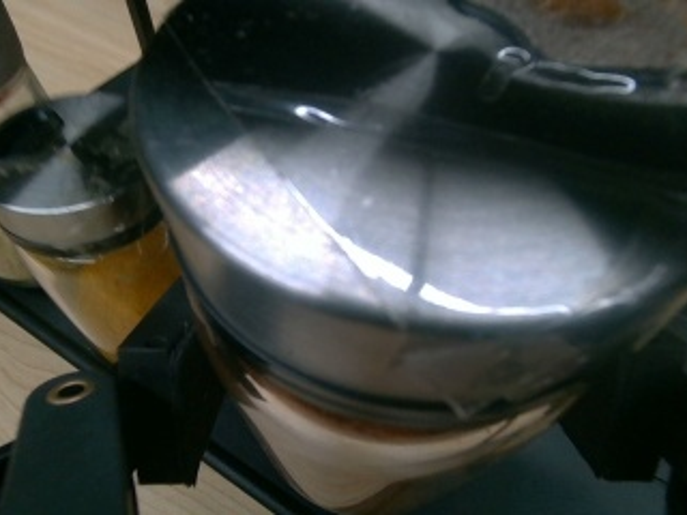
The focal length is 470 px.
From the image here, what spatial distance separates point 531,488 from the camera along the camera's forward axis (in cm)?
19.9

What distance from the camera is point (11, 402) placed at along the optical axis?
205 millimetres

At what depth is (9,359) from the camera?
21.7cm

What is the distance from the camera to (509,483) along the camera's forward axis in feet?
0.654

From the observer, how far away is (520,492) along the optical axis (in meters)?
0.198

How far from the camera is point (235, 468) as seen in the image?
19.4cm

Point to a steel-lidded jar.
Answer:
(415, 267)
